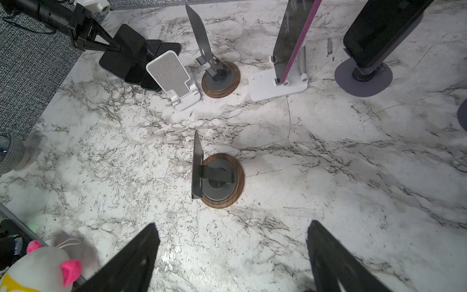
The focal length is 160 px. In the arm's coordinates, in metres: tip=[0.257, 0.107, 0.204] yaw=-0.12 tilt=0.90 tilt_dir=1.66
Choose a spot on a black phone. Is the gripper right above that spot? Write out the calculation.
Black phone: at (385, 18)
Where the gripper would land: (255, 221)
Offset right in the image ≈ 0.197 m
Offset up in the image ≈ 0.227 m
Image right, in the arm's axes = (cos(yaw), sin(yaw)) = (cos(-0.12), sin(-0.12)) = (0.993, -0.120)
Image up, in the arm's axes = (-sin(yaw), cos(yaw)) = (0.120, 0.993)
Move = offset right · image right + offset up · image up = 0.197 · (0.993, -0.120) + 0.227 · (0.120, 0.993) = (0.223, 0.202) m
Goal = tip + move = (0.257, 0.107) + (0.223, 0.202) = (0.480, 0.309) m
Length of the move = √(0.223² + 0.202²) = 0.301 m
Lined up (within 0.02 m)? 0.301 ≥ 0.02, so no
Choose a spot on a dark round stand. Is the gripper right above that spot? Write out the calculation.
Dark round stand: at (360, 85)
Where the gripper would land: (255, 221)
Offset right in the image ≈ 0.204 m
Offset up in the image ≈ 0.205 m
Image right, in the arm's axes = (cos(yaw), sin(yaw)) = (cos(-0.12), sin(-0.12)) = (0.993, -0.120)
Image up, in the arm's axes = (-sin(yaw), cos(yaw)) = (0.120, 0.993)
Move = offset right · image right + offset up · image up = 0.204 · (0.993, -0.120) + 0.205 · (0.120, 0.993) = (0.227, 0.179) m
Goal = tip + move = (0.257, 0.107) + (0.227, 0.179) = (0.484, 0.286) m
Length of the move = √(0.227² + 0.179²) = 0.289 m
Lined up (within 0.02 m)? 0.289 ≥ 0.02, so no
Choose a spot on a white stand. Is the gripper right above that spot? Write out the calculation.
White stand: at (265, 88)
Where the gripper would land: (255, 221)
Offset right in the image ≈ 0.040 m
Offset up in the image ≈ 0.231 m
Image right, in the arm's axes = (cos(yaw), sin(yaw)) = (cos(-0.12), sin(-0.12)) = (0.993, -0.120)
Image up, in the arm's axes = (-sin(yaw), cos(yaw)) = (0.120, 0.993)
Move = offset right · image right + offset up · image up = 0.040 · (0.993, -0.120) + 0.231 · (0.120, 0.993) = (0.067, 0.225) m
Goal = tip + move = (0.257, 0.107) + (0.067, 0.225) = (0.324, 0.332) m
Length of the move = √(0.067² + 0.225²) = 0.235 m
Lined up (within 0.02 m)? 0.235 ≥ 0.02, so no
